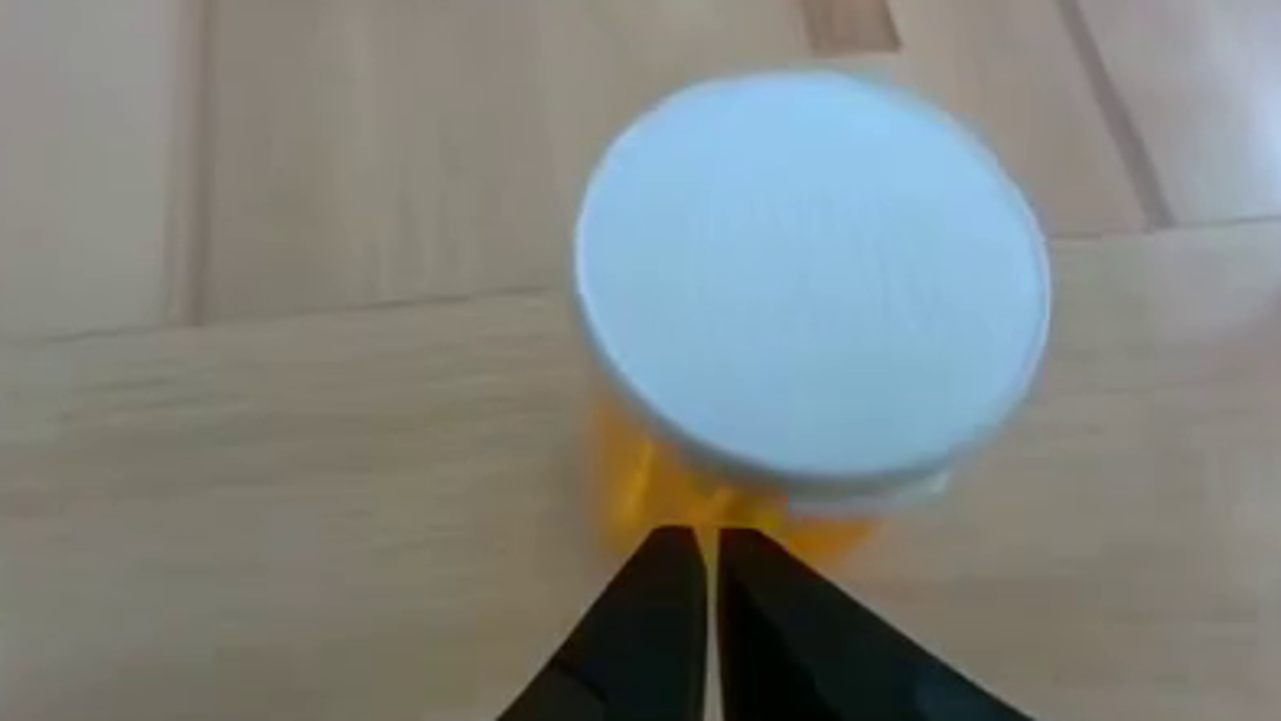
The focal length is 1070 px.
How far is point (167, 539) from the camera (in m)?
0.150
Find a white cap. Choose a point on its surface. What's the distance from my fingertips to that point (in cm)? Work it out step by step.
Where the fingertips would meet: at (727, 584), depth ≈ 10.9 cm
White cap: at (809, 246), depth ≈ 9.7 cm
Forward = object depth − fingertip depth = 9.7 − 10.9 = -1.2 cm
Right of the fingertips ≈ 0.6 cm
Down from the fingertips ≈ -3.3 cm
Total distance = √(forward² + right² + down²) = √((-1.2)² + 0.6² + (-3.3)²) = 3.6 cm
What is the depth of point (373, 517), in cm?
15.4
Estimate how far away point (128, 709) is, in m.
0.141
